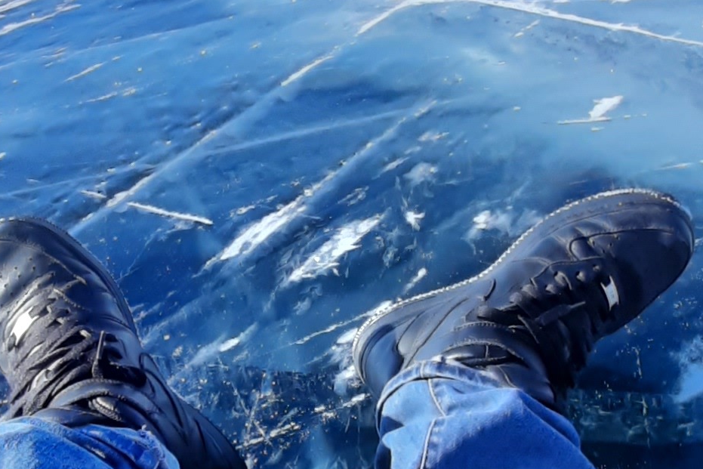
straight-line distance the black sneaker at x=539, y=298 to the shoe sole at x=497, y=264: 62 millimetres
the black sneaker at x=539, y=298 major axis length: 269 millimetres
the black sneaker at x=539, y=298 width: 110 millimetres
